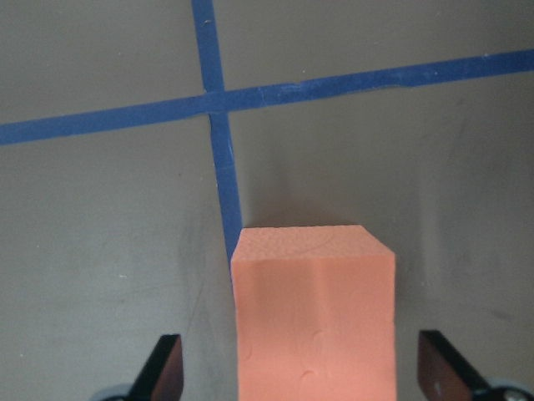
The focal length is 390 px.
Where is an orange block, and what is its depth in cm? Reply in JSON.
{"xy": [314, 287], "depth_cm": 13.6}
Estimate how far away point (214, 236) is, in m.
0.195
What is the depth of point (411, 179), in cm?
18.9
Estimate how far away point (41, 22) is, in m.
0.184
